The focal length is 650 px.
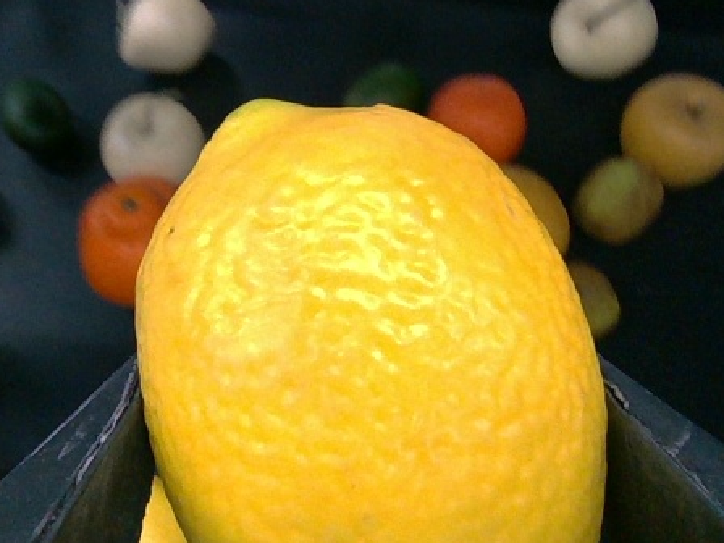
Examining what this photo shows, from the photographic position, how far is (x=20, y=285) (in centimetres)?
49.3

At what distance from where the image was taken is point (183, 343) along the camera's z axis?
75 mm

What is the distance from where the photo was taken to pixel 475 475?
7.3cm

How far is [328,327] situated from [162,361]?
0.073ft

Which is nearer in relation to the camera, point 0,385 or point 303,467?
point 303,467

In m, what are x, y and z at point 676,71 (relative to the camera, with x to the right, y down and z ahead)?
(0.294, -0.188, 0.616)

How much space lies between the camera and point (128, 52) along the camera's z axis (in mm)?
579

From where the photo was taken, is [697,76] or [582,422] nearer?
[582,422]

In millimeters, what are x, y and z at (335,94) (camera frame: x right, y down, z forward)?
(-26, -168, 601)

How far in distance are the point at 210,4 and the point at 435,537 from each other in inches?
27.53

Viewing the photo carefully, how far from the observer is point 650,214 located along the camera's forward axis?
0.507m

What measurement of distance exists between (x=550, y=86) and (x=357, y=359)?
23.37 inches

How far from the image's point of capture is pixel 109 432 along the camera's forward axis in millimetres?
74

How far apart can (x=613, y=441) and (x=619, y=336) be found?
423 mm

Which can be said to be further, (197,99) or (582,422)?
(197,99)

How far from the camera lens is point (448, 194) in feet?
0.261

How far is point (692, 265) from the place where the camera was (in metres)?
0.512

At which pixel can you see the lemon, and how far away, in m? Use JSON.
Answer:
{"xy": [377, 356], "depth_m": 0.072}
